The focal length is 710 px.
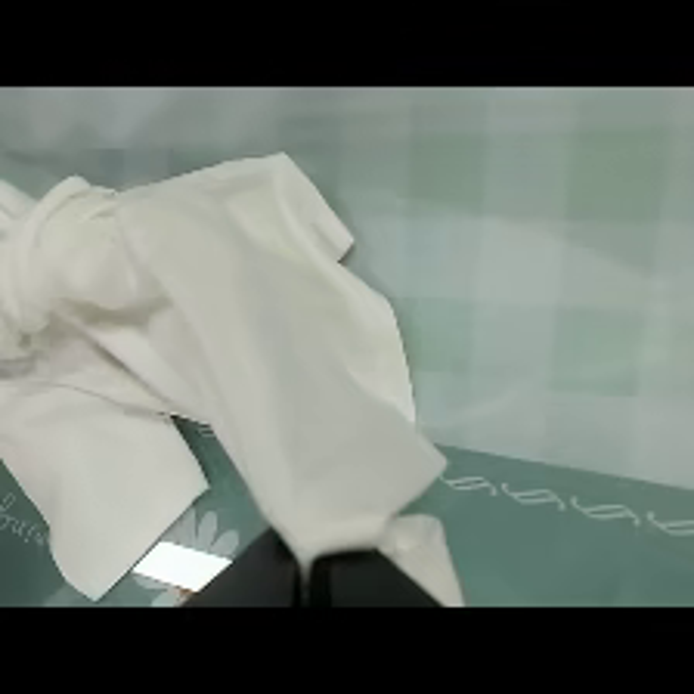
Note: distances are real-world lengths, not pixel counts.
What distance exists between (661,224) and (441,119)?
11.6 cm

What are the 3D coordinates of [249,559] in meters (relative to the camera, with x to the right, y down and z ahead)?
(-0.011, 0.038, 0.155)

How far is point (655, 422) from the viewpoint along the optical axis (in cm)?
33.9

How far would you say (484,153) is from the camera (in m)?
0.350

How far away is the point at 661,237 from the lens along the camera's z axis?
321 millimetres

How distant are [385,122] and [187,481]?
265mm

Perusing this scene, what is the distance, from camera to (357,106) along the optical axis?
1.235 feet

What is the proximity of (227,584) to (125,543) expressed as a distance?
1.243 ft

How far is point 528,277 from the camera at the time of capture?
353 millimetres

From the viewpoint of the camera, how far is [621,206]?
0.326 m

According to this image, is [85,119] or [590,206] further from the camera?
[85,119]

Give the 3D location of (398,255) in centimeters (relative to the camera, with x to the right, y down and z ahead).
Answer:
(5.2, -7.0, 38.4)

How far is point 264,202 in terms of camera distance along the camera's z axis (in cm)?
39.3

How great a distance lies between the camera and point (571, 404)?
356 millimetres

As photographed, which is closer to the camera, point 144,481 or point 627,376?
point 627,376

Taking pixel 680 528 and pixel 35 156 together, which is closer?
pixel 680 528

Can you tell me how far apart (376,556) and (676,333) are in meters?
0.237

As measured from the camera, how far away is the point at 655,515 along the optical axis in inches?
13.70

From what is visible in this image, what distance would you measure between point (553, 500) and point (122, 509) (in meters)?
0.283

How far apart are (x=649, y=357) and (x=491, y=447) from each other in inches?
3.57

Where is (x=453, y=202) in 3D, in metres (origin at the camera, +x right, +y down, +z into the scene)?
(0.078, -0.093, 0.362)
